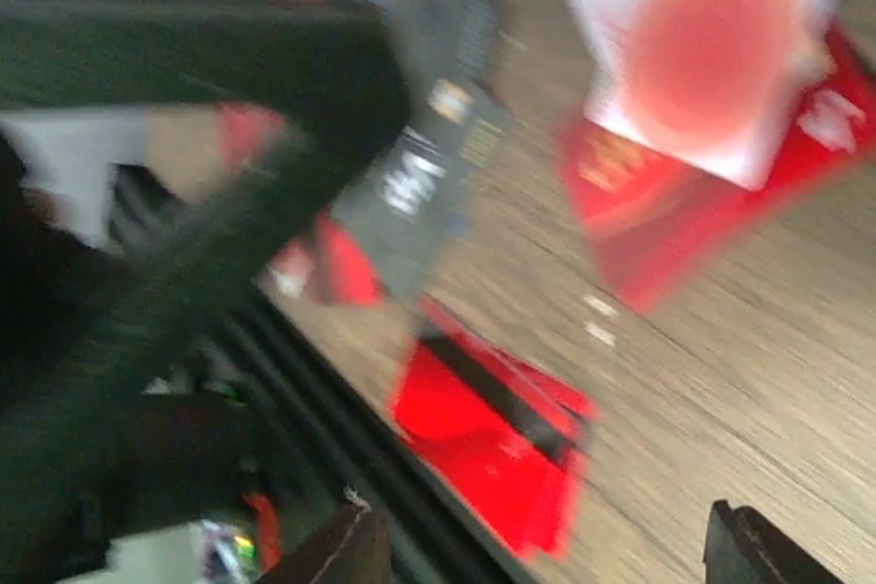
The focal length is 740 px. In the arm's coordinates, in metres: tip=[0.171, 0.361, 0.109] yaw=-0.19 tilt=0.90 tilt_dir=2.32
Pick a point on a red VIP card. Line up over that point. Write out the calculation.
Red VIP card: pixel (655, 219)
Where the gripper would land: (859, 456)
Offset right in the image ≈ -0.053 m
Offset up in the image ≈ 0.057 m
Image right, in the arm's axes = (cos(yaw), sin(yaw)) = (cos(-0.19), sin(-0.19)) = (0.982, -0.189)
Image up, in the arm's axes = (-sin(yaw), cos(yaw)) = (0.189, 0.982)
Move = offset right · image right + offset up · image up = -0.053 · (0.982, -0.189) + 0.057 · (0.189, 0.982) = (-0.041, 0.066) m
Goal = tip + move = (0.171, 0.361) + (-0.041, 0.066) = (0.130, 0.427) m
Length of the move = √((-0.041)² + 0.066²) = 0.078 m
Lined up before moving (within 0.02 m)? 0.078 ≥ 0.02, so no
